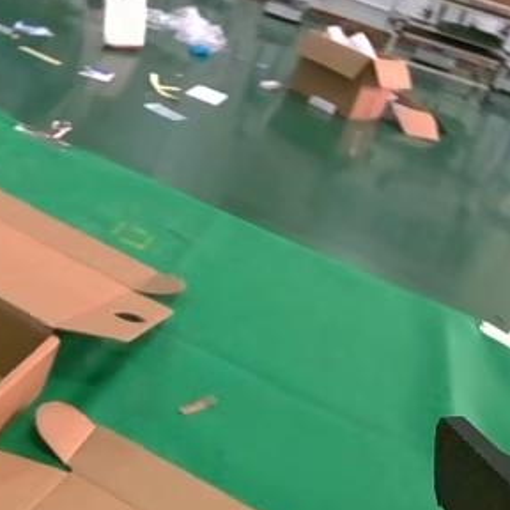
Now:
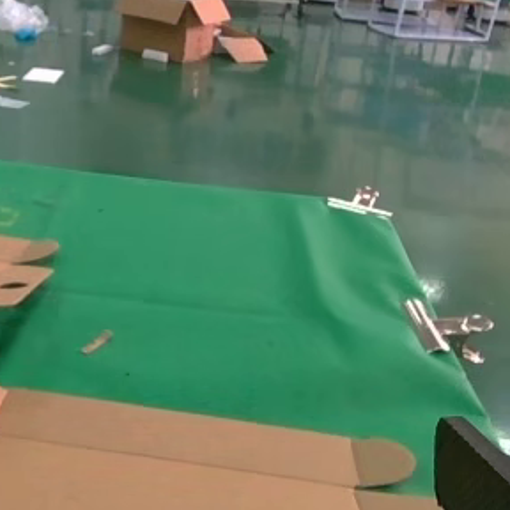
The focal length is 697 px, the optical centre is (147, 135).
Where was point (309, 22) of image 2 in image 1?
[493, 111]
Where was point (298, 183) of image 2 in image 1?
[436, 278]
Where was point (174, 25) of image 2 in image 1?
[350, 80]
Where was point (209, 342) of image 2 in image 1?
[315, 446]
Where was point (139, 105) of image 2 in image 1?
[291, 149]
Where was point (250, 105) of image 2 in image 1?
[407, 182]
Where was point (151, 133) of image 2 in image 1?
[296, 182]
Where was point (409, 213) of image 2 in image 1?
out of view
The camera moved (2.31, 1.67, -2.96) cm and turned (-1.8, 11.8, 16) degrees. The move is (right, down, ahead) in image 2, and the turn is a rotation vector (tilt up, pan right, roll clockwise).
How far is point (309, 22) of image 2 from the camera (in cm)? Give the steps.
Same point in image 1: (493, 111)
Lens distortion: small
Without the rotation = (493, 111) rotated by (1.8, -11.8, -16) degrees = (310, 23)
Disparity in x = 310 - 309 = 1 px, too small to triangulate
Depth ≈ 571.4 cm
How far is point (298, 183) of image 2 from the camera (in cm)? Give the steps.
Same point in image 1: (436, 278)
Lens distortion: small
Without the rotation = (436, 278) rotated by (1.8, -11.8, -16) degrees = (302, 187)
Disparity in x = 302 - 298 = 4 px, too small to triangulate
Depth ≈ 286.7 cm
